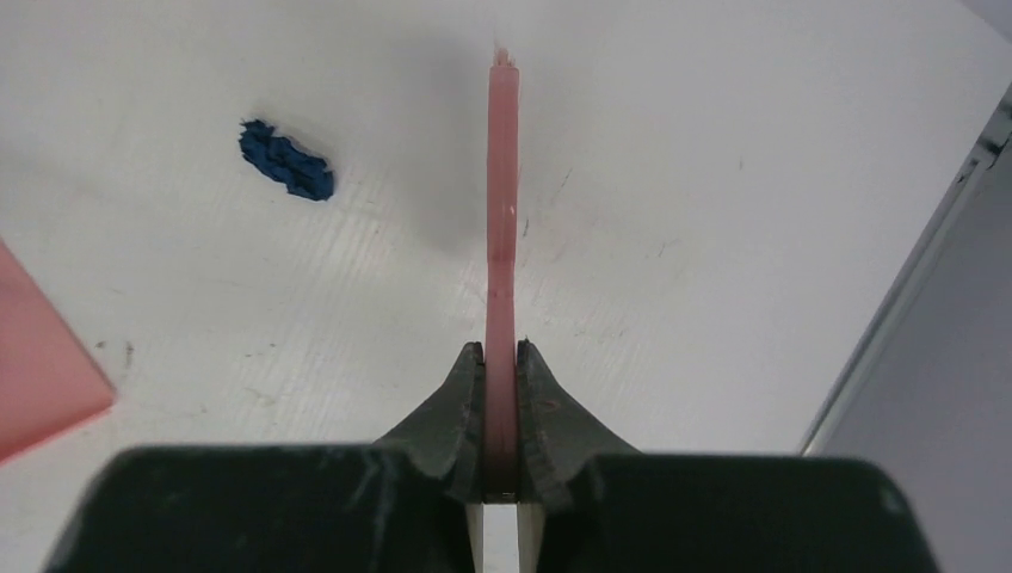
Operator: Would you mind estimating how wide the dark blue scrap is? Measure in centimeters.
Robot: 2.3
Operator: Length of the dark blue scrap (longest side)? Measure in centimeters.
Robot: 6.2
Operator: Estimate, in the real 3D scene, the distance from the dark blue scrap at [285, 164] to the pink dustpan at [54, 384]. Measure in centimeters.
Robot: 20.0
